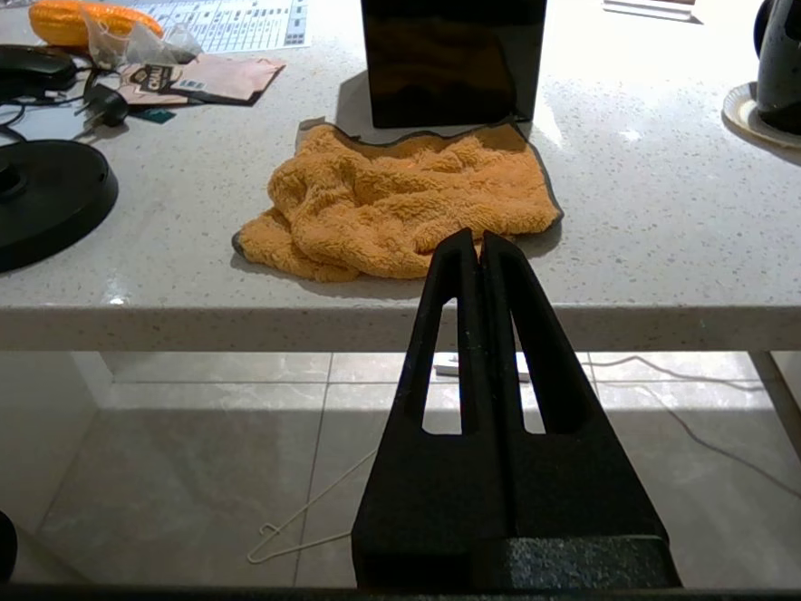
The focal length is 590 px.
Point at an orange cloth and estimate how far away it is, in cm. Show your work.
Pixel: (371, 200)
Endpoints: (273, 202), (554, 202)
Apparent size = 554 − 273 = 281 px
Physical size ≈ 18.4 cm
Depth = focal length × physical size / apparent size = 590 × 18.4 / 281 = 38.6 cm
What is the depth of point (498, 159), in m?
0.438
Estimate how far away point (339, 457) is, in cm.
135.3
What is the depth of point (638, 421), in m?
1.356
